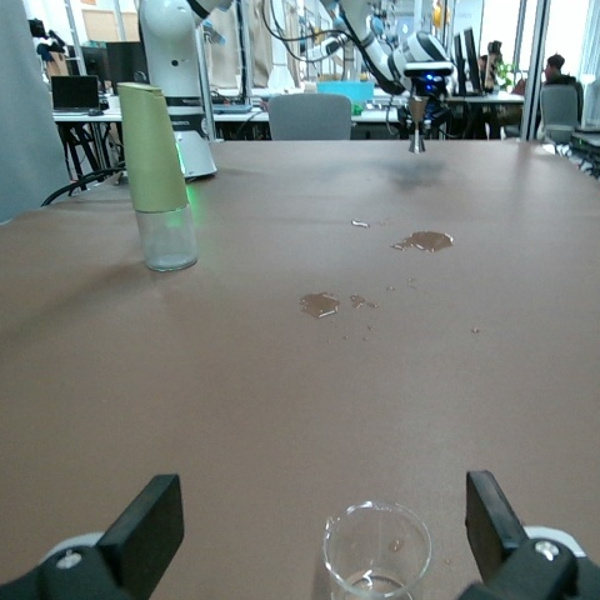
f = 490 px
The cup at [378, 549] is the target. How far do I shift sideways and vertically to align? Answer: 0.9 inches right, 3.8 inches down
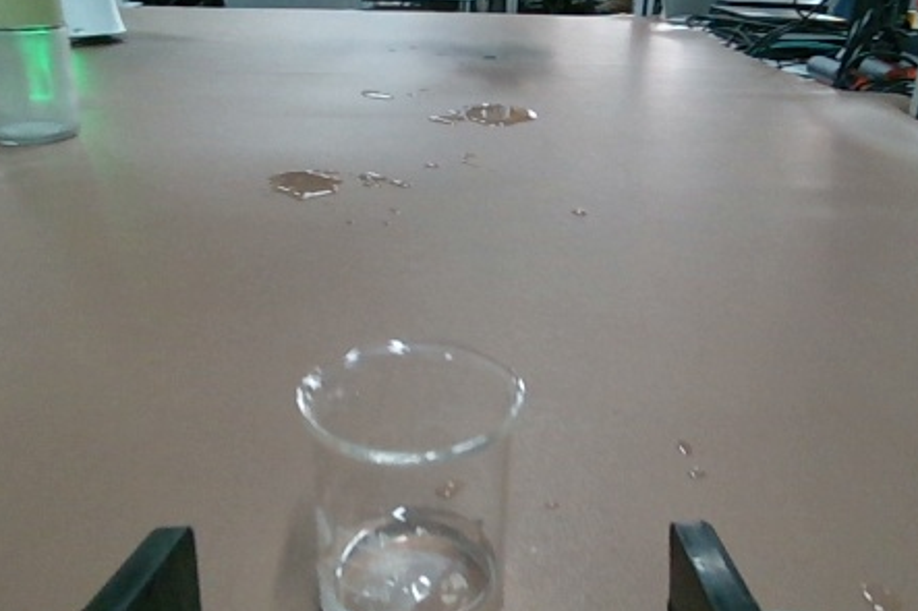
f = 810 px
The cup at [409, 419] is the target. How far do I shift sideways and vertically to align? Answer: 0.3 inches left, 0.7 inches up
